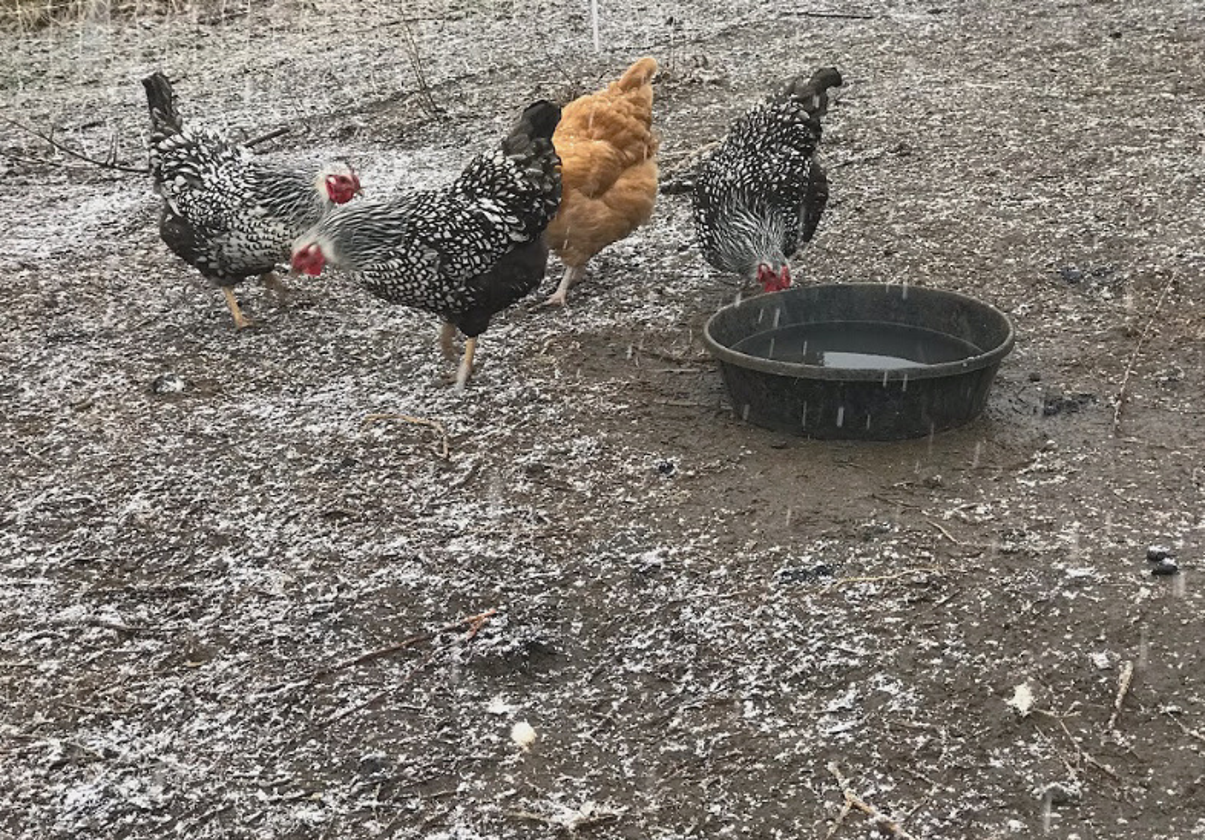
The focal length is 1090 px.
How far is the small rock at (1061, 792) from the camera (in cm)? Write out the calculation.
Edges: (1041, 794), (1082, 793)
Physical size ≈ 9.0 cm
Size in pixels = √((1082 − 1041)² + (794 − 793)²) = 41 px
Depth = focal length × physical size / size in pixels = 1090 × 9.0 / 41 = 239.3 cm
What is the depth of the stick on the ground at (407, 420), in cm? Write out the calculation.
Edges: (365, 415), (449, 455)
Physical size ≈ 36.1 cm
Size in pixels = √((449 − 365)² + (455 − 415)²) = 93 px
Depth = focal length × physical size / size in pixels = 1090 × 36.1 / 93 = 423.1 cm
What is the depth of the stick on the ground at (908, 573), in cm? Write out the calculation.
Edges: (832, 583), (939, 573)
Physical size ≈ 31.4 cm
Size in pixels = √((939 − 832)² + (583 − 573)²) = 107 px
Depth = focal length × physical size / size in pixels = 1090 × 31.4 / 107 = 319.9 cm
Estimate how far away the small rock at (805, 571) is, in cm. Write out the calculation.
Edges: (777, 577), (835, 568)
Physical size ≈ 17.3 cm
Size in pixels = √((835 − 777)² + (577 − 568)²) = 59 px
Depth = focal length × physical size / size in pixels = 1090 × 17.3 / 59 = 319.6 cm
